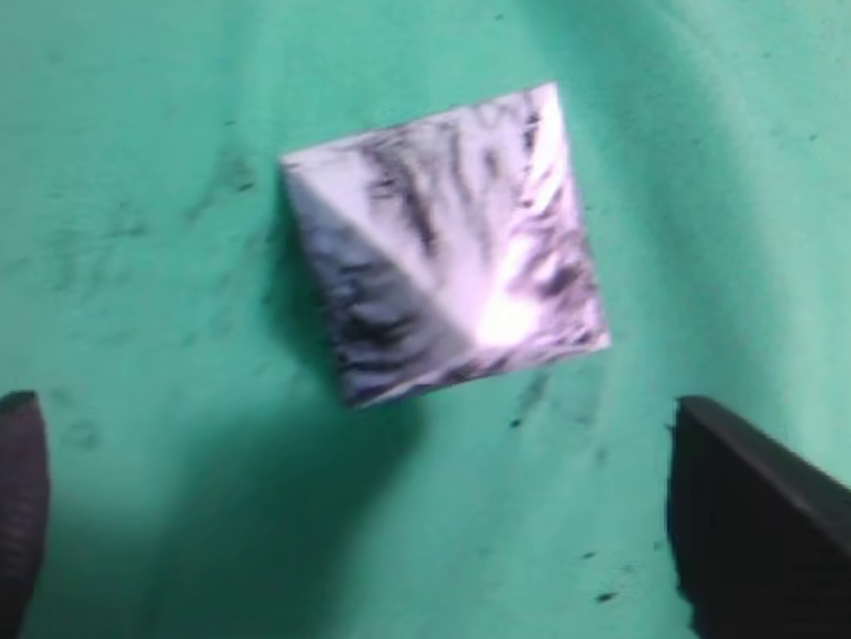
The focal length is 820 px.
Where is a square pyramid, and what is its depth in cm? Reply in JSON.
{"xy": [442, 223], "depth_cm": 17.7}
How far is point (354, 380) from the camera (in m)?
0.183
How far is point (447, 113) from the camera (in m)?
0.175
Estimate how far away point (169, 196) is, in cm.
18.3
